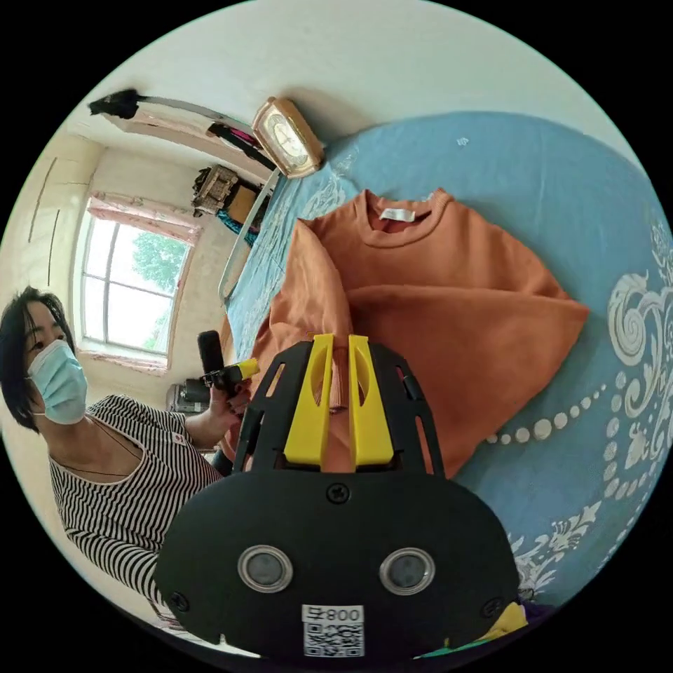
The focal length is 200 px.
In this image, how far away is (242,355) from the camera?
664 mm

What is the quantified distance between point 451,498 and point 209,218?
3.142 metres

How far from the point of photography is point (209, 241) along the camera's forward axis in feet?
7.140

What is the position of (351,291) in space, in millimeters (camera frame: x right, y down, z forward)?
(16, -69, 268)

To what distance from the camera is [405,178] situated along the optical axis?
0.266m

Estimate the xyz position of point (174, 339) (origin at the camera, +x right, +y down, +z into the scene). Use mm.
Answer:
(-2797, -34, 2638)

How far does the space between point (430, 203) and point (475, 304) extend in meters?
0.168

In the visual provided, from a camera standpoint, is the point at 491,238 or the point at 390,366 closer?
the point at 390,366

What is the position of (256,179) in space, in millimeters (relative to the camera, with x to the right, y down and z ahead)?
(-816, -1584, 1434)

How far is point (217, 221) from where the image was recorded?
207.9 cm

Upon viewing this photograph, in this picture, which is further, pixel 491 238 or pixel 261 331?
pixel 261 331

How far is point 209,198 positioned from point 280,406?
2.311 meters

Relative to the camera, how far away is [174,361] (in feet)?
9.245

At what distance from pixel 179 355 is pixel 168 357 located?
21.8 centimetres

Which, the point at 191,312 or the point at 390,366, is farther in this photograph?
the point at 191,312

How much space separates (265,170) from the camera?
1313 millimetres

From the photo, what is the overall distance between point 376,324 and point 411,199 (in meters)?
0.213

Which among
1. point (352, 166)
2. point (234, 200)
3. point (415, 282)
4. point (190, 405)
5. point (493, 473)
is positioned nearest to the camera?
point (493, 473)

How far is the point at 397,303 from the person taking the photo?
0.734 ft

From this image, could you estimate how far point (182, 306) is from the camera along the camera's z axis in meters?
2.462

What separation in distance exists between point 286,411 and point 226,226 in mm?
3086

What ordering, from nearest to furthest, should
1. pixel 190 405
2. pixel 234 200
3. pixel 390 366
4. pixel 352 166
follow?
pixel 390 366
pixel 352 166
pixel 234 200
pixel 190 405

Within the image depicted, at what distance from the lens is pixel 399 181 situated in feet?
0.903
